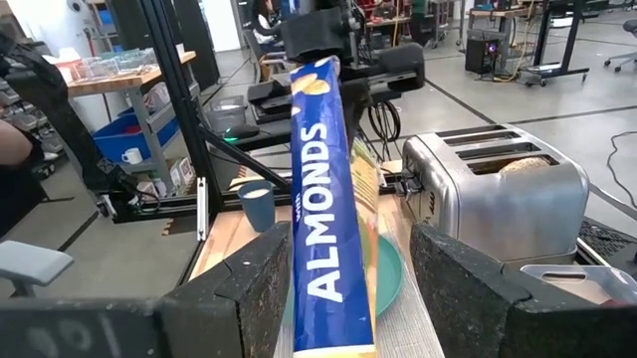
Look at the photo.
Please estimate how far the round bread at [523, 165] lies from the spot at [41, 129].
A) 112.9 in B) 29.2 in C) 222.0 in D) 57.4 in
C)

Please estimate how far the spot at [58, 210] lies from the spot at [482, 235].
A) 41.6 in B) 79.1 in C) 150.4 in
C)

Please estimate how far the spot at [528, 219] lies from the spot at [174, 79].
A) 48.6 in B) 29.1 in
B)

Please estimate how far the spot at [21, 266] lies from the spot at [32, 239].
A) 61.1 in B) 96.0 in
B)

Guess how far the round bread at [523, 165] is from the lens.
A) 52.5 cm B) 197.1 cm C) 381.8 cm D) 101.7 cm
A)

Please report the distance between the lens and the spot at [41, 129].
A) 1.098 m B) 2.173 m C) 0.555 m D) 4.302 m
D)

